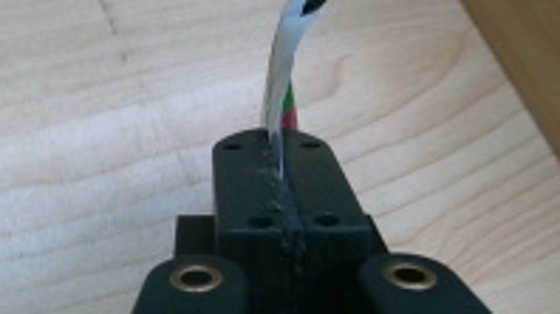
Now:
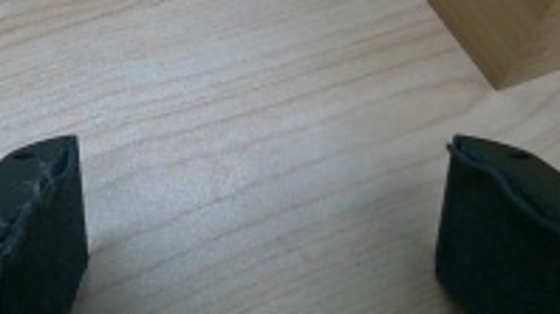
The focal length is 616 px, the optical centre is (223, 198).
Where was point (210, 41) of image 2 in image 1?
out of view
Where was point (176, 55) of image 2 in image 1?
out of view
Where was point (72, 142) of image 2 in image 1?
on the gripper
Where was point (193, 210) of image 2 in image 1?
out of view
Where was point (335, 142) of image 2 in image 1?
out of view
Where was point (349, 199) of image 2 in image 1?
out of view
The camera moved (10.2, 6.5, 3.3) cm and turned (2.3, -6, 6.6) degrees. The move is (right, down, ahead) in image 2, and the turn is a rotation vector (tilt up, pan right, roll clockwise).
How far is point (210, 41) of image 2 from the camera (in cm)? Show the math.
Same point in image 1: out of view, so can't triangulate
Depth ≈ 12.6 cm
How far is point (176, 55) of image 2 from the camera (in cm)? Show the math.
Same point in image 1: out of view, so can't triangulate
Depth ≈ 12.4 cm
